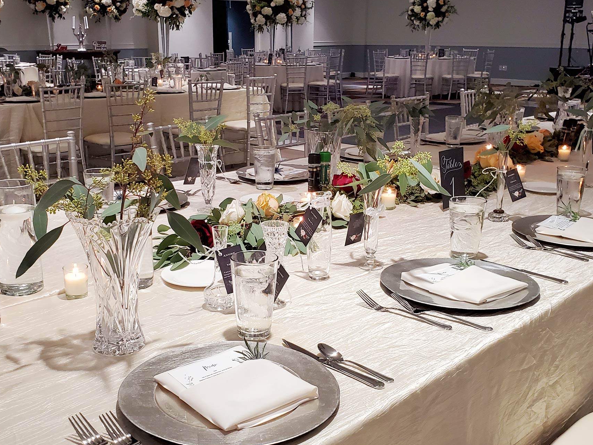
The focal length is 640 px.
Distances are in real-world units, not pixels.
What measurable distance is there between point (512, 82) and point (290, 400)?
13857 millimetres

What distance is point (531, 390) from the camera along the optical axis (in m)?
1.31

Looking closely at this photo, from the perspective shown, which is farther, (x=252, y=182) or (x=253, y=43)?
(x=253, y=43)

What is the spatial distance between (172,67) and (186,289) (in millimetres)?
5853

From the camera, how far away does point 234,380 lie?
92cm

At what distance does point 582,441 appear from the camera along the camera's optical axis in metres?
1.36

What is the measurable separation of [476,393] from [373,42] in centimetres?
1556

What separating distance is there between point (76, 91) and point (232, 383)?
15.8 feet

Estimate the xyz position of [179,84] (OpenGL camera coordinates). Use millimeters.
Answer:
(-1110, 1315, -6050)

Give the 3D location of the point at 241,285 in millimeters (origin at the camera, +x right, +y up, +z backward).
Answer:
(-94, -108, -1082)

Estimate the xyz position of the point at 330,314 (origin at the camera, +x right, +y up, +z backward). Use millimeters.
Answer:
(67, -181, -1265)

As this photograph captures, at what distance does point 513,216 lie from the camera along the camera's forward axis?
2.04m

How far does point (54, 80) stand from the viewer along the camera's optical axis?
639 centimetres

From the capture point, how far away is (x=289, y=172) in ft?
8.25

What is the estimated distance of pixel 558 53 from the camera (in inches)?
516

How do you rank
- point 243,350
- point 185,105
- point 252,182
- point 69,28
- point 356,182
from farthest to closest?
1. point 69,28
2. point 185,105
3. point 252,182
4. point 356,182
5. point 243,350

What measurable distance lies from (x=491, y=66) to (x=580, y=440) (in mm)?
13640

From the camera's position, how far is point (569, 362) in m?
1.43

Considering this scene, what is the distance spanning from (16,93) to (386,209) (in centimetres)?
418

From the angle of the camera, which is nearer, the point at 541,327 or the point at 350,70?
the point at 541,327

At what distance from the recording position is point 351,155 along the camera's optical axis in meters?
2.98

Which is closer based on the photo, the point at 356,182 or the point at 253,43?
the point at 356,182

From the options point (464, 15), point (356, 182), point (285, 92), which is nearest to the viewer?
point (356, 182)
